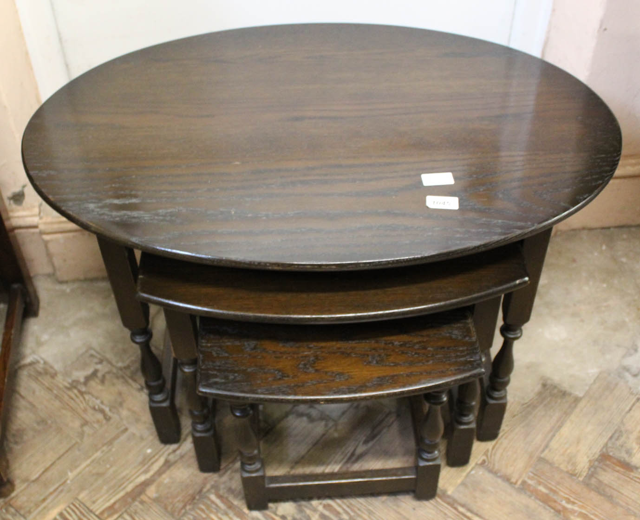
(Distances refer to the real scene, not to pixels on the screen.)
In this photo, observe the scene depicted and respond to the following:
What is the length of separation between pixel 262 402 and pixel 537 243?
1.52 feet

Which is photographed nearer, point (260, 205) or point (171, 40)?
point (260, 205)

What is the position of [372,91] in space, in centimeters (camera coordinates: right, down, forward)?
(9, -28, 120)

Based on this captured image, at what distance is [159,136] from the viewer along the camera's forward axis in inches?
42.8

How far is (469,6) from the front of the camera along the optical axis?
5.17 feet

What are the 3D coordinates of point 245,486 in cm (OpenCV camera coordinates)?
(-13, 40, 125)

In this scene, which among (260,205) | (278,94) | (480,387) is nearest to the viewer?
(260,205)

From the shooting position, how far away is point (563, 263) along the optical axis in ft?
5.91

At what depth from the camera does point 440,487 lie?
1.33m

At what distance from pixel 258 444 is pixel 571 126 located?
725mm

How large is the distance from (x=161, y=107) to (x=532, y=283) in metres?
0.66

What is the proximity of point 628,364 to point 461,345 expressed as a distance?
70 centimetres

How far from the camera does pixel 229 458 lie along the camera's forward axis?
139cm

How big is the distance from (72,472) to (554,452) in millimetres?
936

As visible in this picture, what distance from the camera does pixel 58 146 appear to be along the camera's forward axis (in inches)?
41.8

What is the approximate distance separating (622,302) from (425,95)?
32.8 inches

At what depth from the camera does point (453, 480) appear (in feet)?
4.41

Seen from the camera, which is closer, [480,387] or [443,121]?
[443,121]

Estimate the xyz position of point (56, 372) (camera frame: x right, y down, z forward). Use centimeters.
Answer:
(-58, 25, 157)

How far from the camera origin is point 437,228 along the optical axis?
896 millimetres

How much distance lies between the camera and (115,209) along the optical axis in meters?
0.94

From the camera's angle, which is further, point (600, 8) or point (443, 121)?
point (600, 8)

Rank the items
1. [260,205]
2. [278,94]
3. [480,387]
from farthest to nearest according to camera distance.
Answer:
[480,387] > [278,94] > [260,205]
